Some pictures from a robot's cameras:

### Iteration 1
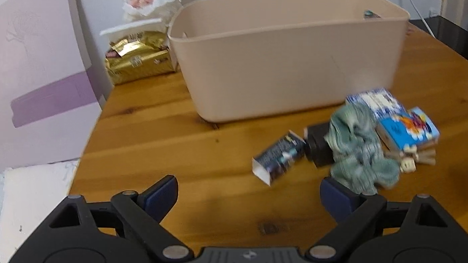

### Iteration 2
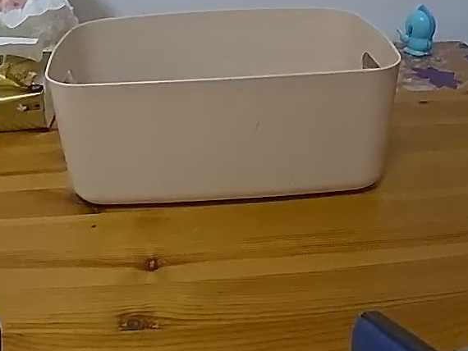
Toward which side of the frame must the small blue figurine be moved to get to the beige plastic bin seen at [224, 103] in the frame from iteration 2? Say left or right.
left
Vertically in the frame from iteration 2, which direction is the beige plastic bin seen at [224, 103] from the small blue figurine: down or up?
down
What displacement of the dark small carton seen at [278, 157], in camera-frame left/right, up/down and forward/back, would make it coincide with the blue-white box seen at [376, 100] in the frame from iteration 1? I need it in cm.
right: 12.8, then up: 5.8, then forward: 4.6
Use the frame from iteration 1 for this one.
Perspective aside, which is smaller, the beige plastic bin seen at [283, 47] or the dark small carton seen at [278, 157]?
dark small carton
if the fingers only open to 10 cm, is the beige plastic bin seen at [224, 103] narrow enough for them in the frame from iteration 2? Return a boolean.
False
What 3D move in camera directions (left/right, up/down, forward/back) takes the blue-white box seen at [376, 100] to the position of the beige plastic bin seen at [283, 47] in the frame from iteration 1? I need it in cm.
left: 12.2, then up: 4.7, then back: 3.9
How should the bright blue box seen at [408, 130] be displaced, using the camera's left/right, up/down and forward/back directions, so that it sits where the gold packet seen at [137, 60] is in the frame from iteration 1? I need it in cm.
left: 37.8, then up: 12.0, then forward: 18.5
